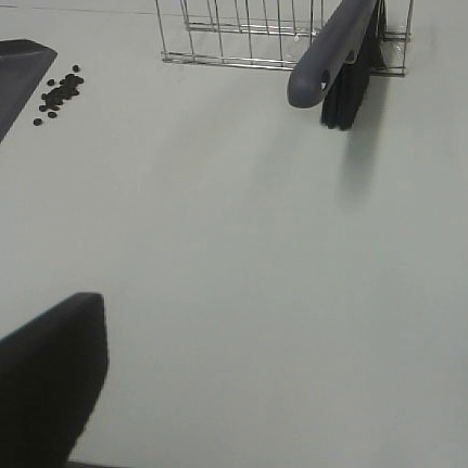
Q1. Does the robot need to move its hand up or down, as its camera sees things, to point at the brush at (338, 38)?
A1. up

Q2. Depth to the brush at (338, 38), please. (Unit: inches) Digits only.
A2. 18.5

